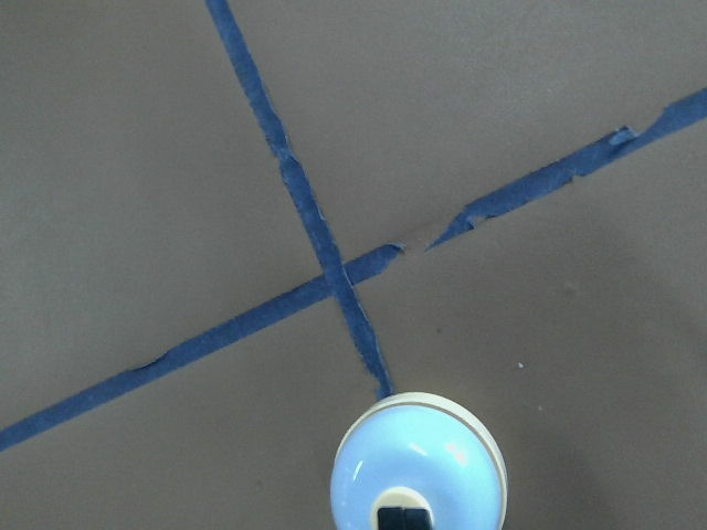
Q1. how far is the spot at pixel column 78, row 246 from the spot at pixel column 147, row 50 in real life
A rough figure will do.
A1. Roughly 10 centimeters in a straight line.

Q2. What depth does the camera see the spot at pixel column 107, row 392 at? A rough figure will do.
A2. Estimated at 24 centimeters.

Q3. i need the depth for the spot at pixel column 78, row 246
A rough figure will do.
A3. 25 centimeters, roughly.

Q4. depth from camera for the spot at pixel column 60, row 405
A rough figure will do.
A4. It's 25 centimeters away.

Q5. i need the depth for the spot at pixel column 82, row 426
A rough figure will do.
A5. 24 centimeters from the camera.

